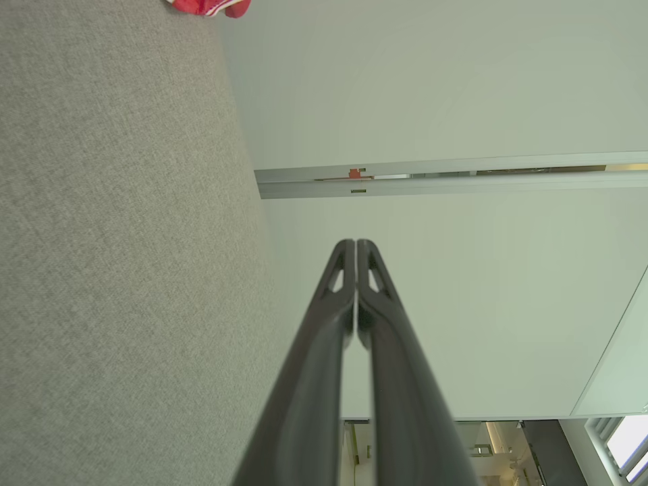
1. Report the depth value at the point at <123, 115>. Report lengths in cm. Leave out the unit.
19.7
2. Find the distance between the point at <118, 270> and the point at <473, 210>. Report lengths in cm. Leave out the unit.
71.3
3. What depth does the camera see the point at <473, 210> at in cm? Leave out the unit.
73.1
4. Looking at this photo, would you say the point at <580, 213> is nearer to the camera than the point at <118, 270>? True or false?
False.
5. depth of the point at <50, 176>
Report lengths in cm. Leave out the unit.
15.5
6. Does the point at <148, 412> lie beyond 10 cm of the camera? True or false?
True.
